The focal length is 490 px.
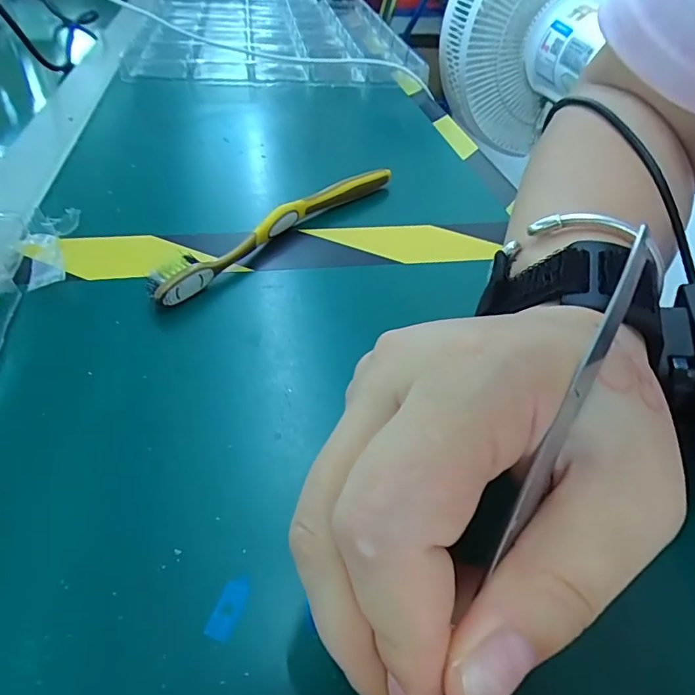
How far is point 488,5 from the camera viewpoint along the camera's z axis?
60.0cm

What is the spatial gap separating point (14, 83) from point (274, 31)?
585 millimetres

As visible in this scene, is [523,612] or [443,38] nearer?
[523,612]

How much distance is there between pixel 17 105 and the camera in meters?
0.936

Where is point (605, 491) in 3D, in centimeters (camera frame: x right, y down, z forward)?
(5.3, 2.9, 10.0)

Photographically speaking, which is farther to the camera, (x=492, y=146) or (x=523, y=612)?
(x=492, y=146)

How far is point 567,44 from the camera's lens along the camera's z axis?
0.572 metres

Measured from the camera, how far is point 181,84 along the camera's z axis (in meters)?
0.477

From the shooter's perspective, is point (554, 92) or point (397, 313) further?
point (554, 92)

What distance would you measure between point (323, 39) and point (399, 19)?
6.242ft

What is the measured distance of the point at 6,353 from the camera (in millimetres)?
197

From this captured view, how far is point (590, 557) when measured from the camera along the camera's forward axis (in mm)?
93

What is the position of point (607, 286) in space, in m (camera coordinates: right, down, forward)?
(0.081, -0.019, 0.153)

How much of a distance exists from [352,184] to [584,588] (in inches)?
10.22

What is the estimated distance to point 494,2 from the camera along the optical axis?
2.051 feet

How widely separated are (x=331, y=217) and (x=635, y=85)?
169 mm

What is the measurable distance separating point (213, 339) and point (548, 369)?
0.488 ft

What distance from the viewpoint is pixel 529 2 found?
597 mm

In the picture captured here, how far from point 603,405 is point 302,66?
0.496m

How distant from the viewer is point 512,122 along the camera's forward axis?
686mm

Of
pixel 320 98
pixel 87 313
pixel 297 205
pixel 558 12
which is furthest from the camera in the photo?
pixel 558 12

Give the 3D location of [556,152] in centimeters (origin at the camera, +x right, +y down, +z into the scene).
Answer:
(10.7, -10.0, 25.1)

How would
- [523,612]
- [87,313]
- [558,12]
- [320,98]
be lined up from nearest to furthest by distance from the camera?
[523,612] < [87,313] < [320,98] < [558,12]
